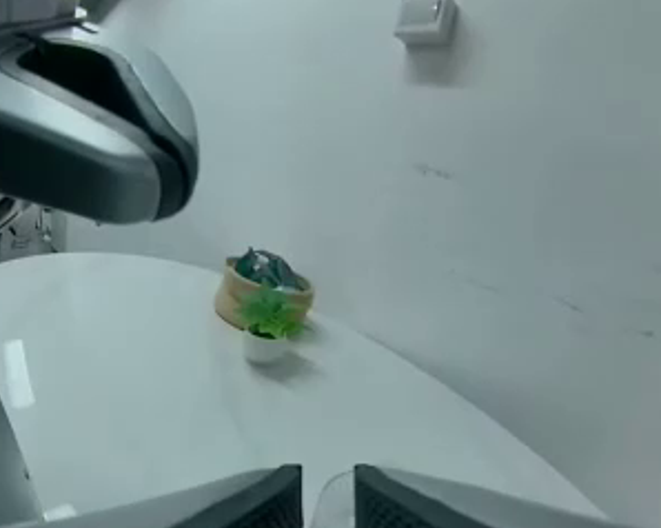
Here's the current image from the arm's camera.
Estimate how far from the lens the spot at <260, 433> is. Measure in cm. Roughly is fine. Reply in plain English.
About 31 centimetres from the camera.
Compute the depth of the spot at <165, 298> in camera coordinates. Measure in cm. Roughly is fine. Reply in plain English.
Depth: 60 centimetres.
At what distance from the camera does the spot at <424, 438> appear (cm)? Roughly is fine. Reply in plain English.
It's about 36 centimetres away.
The spot at <446, 433> from the spot at <260, 433>, distance (cm)? Roughly is fine. Reply in plain English.
Roughly 23 centimetres in a straight line.
Could you check if the spot at <531, 83> is closer to the camera than 27 centimetres? True or false?
false
Say the depth of the spot at <227, 222>. Measure in cm. Roughly is fine. Reply in plain English.
Around 92 centimetres.
Please tell me the depth of the spot at <446, 433> as seen from the camera. Measure in cm. Roughly is fine. Reply in plain English.
Maybe 37 centimetres.
